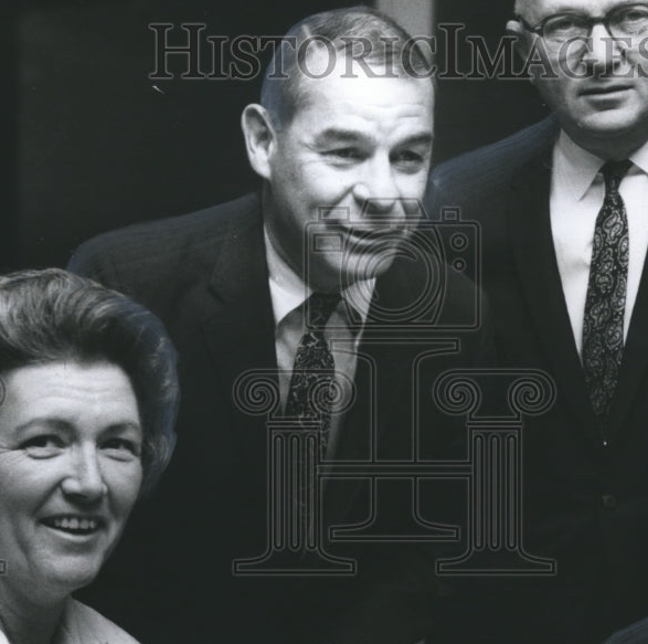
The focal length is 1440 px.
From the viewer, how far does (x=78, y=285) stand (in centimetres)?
361

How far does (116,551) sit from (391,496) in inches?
27.4

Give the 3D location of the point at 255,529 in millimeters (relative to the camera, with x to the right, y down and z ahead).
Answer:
(-172, 520, 3592)

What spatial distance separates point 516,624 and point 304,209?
1179 millimetres

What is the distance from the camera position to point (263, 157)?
3.65 meters

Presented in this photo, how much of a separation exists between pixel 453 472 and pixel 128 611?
2.90 feet

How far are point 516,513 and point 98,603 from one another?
3.50 ft

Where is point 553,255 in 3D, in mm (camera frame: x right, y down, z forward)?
(587, -170, 3663)

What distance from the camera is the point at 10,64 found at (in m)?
3.68

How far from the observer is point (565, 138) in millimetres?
3692

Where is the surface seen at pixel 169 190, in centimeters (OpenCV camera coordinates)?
(-39, -33, 366)

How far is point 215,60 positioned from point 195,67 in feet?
0.18

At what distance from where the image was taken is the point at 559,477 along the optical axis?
3606 millimetres

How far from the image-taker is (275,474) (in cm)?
360

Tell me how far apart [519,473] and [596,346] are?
1.24 ft

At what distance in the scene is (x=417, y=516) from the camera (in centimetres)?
360

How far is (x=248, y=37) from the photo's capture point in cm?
367

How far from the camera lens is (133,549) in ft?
11.7
